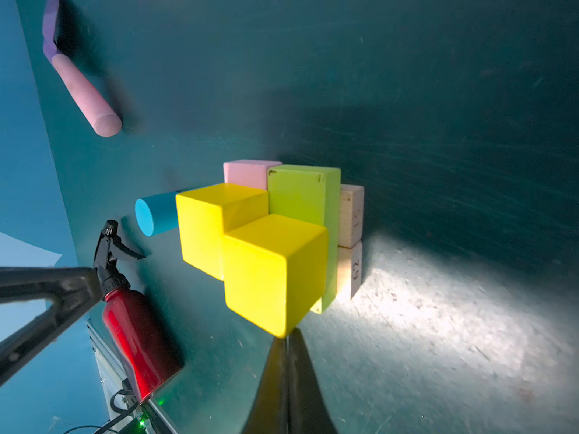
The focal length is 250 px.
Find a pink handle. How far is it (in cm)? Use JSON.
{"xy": [96, 109], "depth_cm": 24.2}
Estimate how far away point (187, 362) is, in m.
0.281
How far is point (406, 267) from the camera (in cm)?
11.3
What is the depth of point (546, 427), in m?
0.093
